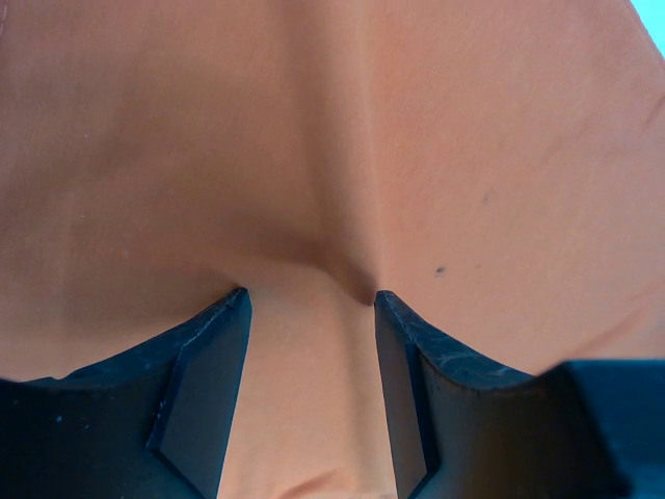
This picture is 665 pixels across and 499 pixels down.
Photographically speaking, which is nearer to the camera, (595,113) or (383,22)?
(383,22)

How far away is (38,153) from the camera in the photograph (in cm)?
10.6

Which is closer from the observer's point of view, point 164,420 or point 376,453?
point 164,420

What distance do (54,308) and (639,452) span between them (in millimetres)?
147

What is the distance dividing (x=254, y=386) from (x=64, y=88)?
0.13m

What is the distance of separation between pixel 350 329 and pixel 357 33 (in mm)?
117

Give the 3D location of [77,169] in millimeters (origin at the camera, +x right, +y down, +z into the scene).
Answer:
(-68, -23, 112)

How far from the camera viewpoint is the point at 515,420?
44mm

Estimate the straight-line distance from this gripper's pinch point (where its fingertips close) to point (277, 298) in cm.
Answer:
1.6

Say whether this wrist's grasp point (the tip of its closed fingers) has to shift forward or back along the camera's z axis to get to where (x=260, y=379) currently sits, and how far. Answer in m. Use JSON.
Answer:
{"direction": "forward", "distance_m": 0.029}

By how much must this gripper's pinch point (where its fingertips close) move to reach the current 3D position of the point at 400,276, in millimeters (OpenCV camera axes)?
(38, -7, 28)

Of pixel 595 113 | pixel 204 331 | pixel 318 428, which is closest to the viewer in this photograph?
pixel 204 331

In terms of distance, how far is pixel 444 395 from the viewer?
61mm

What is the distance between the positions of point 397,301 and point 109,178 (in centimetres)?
9.2

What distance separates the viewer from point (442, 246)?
0.585 feet

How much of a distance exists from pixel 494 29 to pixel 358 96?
53 mm

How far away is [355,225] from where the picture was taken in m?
0.15

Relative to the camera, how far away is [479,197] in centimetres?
17.2

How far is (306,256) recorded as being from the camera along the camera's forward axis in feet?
0.51

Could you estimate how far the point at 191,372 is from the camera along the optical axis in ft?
0.29

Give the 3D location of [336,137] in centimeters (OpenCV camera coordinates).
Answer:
(0.4, -3.8, 13.5)

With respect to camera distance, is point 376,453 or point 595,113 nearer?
point 595,113

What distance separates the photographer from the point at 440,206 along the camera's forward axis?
0.17 metres

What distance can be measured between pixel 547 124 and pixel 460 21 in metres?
0.06

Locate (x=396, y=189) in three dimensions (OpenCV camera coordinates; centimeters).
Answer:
(2.7, -2.4, 15.4)

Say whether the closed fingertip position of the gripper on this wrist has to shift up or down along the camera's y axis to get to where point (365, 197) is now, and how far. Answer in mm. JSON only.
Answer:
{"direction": "up", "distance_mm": 38}

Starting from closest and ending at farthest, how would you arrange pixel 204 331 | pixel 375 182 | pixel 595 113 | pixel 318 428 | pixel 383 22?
1. pixel 204 331
2. pixel 383 22
3. pixel 375 182
4. pixel 595 113
5. pixel 318 428
